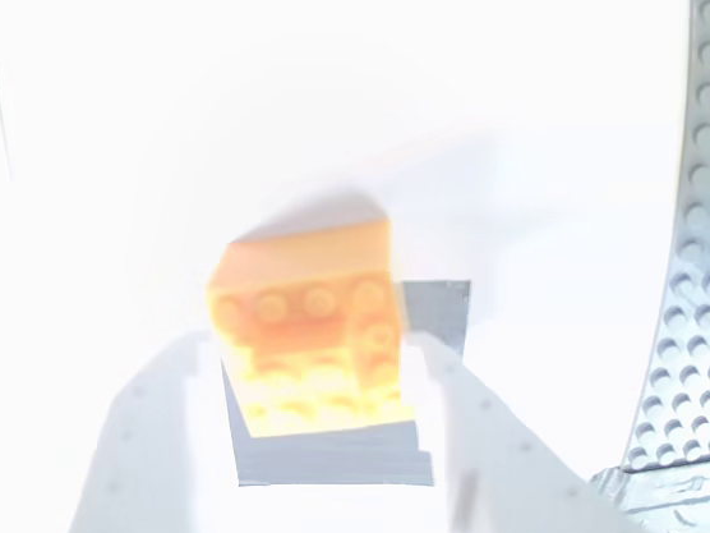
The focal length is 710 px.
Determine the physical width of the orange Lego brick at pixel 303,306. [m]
Close to 0.029 m.
